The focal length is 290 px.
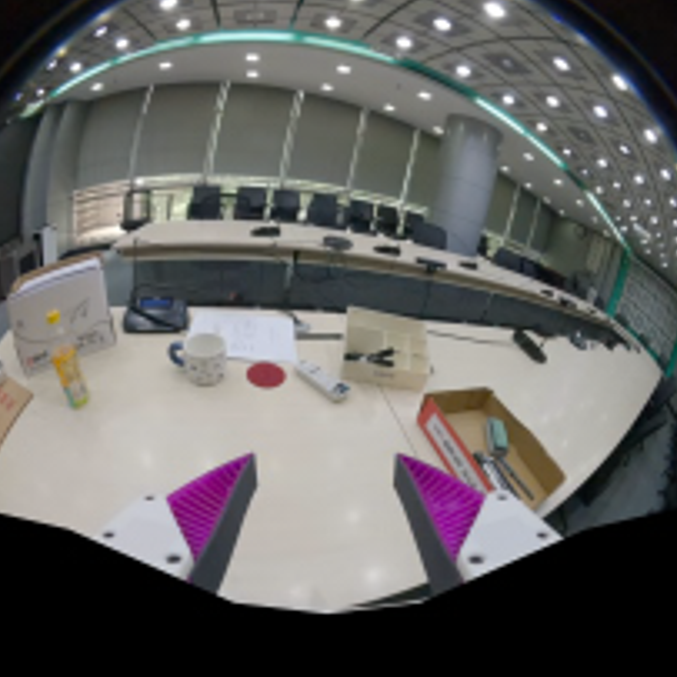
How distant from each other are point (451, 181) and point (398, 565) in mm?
4850

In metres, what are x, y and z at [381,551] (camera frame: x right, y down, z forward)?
(0.068, 0.315, 0.343)

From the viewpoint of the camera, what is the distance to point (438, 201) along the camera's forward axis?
4.219 m

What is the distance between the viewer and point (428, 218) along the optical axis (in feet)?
14.875

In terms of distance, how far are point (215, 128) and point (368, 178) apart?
127.50 inches

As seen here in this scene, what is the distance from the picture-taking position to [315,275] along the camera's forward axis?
2180 mm

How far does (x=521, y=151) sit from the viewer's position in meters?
3.904

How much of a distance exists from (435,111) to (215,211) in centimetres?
409.6

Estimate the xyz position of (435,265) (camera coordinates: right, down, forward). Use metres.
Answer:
(0.750, -0.571, 2.126)

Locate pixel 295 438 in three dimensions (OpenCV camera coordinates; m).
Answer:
(-0.079, 0.185, 0.514)

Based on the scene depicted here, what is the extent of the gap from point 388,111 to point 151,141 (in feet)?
14.532

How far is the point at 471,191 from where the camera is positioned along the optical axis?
3781 millimetres

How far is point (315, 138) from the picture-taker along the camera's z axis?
4.497m

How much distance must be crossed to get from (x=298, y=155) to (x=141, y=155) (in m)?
2.891

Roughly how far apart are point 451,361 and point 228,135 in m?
5.144

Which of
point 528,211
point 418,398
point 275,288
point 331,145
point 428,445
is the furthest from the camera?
point 528,211

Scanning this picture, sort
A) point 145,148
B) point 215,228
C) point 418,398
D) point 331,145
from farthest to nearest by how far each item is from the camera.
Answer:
point 331,145 → point 145,148 → point 215,228 → point 418,398

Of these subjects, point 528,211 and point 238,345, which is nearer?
point 238,345

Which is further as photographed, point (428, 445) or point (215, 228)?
point (215, 228)

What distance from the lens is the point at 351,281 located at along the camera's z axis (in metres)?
2.262

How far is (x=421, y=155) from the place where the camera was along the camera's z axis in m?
5.463

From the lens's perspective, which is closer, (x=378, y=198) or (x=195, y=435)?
(x=195, y=435)

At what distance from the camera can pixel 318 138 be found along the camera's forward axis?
4523 mm
